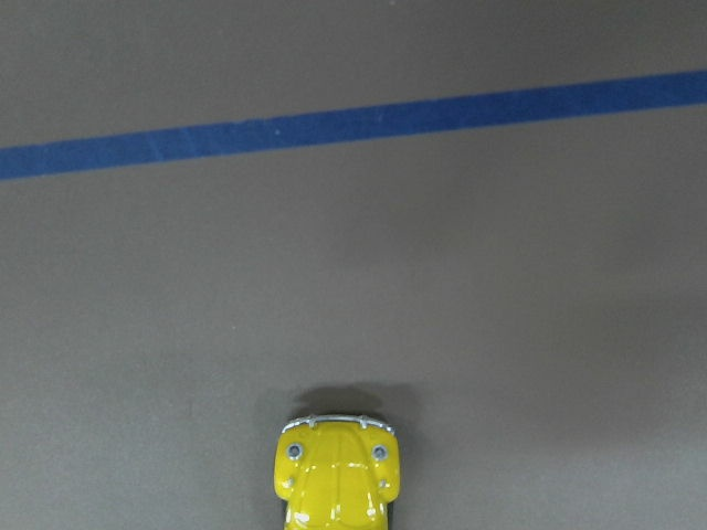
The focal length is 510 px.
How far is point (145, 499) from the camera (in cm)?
22.2
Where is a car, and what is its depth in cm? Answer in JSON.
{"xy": [337, 460], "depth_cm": 18.9}
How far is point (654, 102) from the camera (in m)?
0.162
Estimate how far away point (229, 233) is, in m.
0.178
